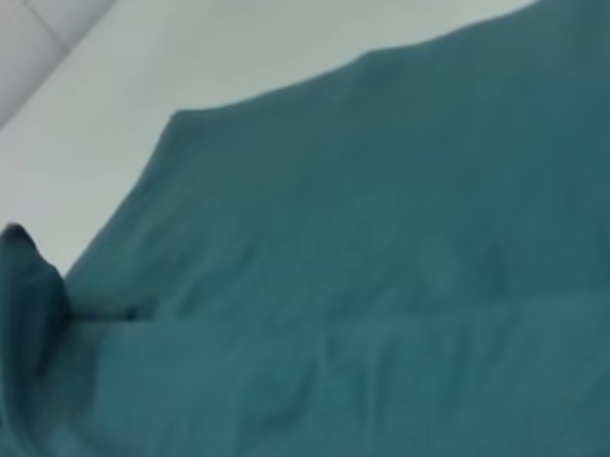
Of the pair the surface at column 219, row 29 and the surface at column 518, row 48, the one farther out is the surface at column 219, row 29.
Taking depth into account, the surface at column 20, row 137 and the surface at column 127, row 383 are 59.4 centimetres apart.
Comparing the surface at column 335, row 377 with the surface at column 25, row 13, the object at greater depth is the surface at column 25, row 13.
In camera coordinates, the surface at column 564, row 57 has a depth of 49.0 centimetres.
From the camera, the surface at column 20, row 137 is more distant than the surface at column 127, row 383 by 53.9 centimetres.
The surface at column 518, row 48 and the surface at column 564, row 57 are 3.9 centimetres apart.
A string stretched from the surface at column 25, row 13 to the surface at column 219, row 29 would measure 37.1 centimetres.
